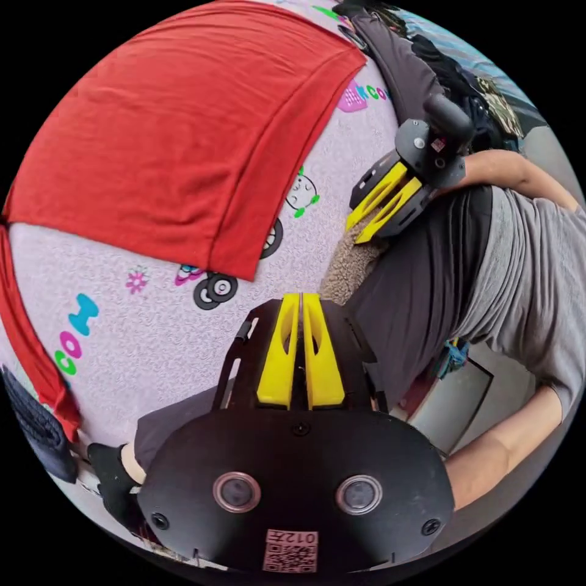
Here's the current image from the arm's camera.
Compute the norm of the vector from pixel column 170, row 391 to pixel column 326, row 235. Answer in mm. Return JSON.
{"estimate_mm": 271}
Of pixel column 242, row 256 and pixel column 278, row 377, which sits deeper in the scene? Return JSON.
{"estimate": "pixel column 242, row 256"}
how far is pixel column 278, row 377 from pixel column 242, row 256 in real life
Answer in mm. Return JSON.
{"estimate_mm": 120}
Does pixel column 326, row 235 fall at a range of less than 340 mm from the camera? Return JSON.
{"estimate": true}
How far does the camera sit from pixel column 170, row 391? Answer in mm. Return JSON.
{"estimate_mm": 156}
